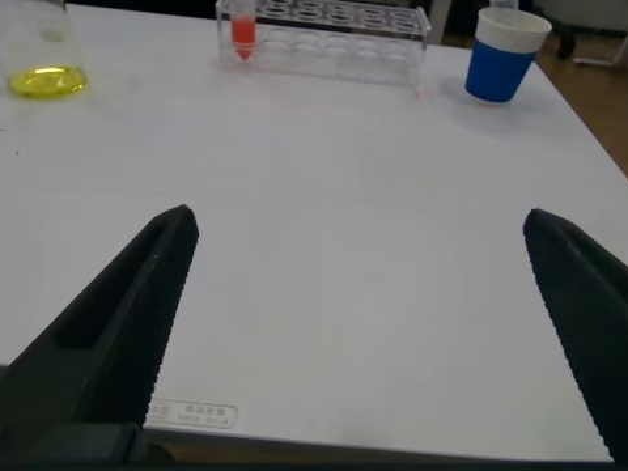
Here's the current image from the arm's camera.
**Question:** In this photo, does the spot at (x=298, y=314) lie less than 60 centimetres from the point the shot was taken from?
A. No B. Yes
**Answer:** B.

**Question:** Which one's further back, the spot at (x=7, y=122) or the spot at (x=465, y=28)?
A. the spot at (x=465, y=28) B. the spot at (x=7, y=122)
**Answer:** A.

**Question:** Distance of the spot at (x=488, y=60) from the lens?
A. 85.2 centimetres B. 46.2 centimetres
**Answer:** B.

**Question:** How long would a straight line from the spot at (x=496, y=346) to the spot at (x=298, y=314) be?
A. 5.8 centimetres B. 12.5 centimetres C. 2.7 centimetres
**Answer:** B.

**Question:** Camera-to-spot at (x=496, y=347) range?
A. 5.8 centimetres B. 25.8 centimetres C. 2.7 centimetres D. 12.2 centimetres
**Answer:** B.

